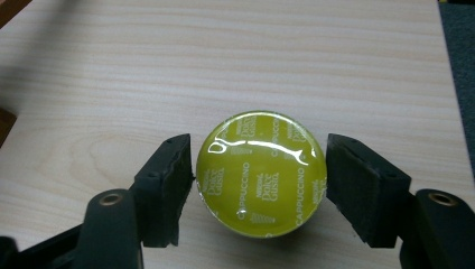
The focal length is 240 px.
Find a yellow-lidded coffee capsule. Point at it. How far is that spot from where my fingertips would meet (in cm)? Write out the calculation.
Where the fingertips would meet: pixel (256, 148), depth ≈ 11.2 cm
Yellow-lidded coffee capsule: pixel (261, 166), depth ≈ 8.5 cm
Forward = object depth - fingertip depth = 8.5 - 11.2 = -2.7 cm
Right of the fingertips ≈ 0.0 cm
Down from the fingertips ≈ 0.5 cm
Straight-line distance = √(forward² + right² + down²) = √((-2.7)² + 0.0² + 0.5²) = 2.7 cm
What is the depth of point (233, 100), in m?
0.153
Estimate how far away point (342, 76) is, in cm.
15.2
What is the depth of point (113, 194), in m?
0.066
